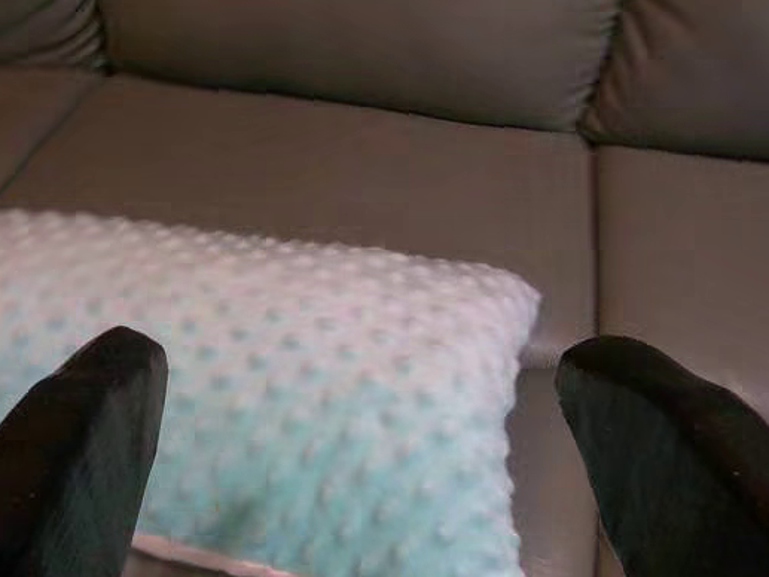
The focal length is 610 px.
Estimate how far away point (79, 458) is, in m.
0.067
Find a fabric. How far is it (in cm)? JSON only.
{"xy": [335, 448], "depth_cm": 30.1}
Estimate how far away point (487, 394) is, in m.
0.315
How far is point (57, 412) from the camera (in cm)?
7.2
